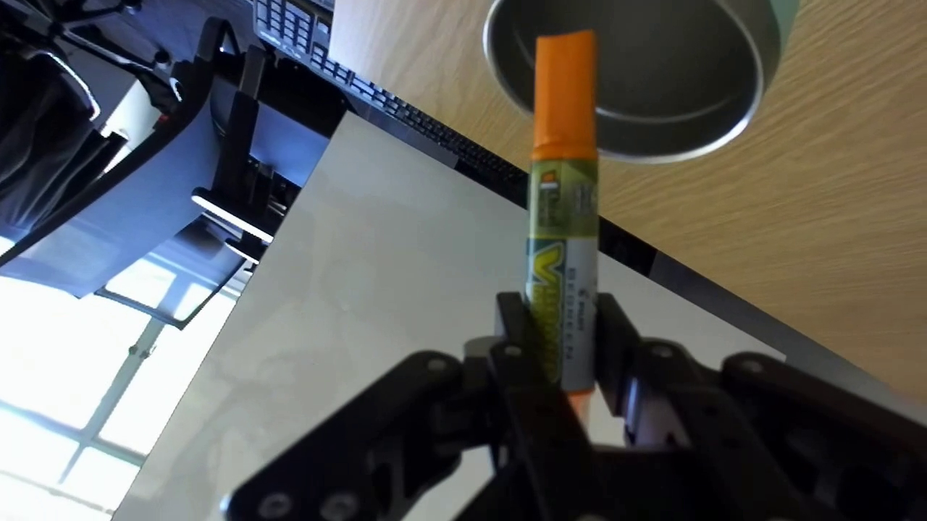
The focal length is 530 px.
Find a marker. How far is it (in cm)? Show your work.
Location: (561, 286)
Endpoints: (529, 226), (597, 227)
Span in pixels = √((597 − 529)² + (227 − 226)²) = 68 px
Physical span ≈ 2.0 cm
Distance from the camera = focal length × physical span ÷ span in pixels = 530 × 2.0 ÷ 68 = 15.6 cm
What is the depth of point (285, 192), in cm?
190.9
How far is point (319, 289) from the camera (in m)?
0.602
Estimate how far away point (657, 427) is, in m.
0.110
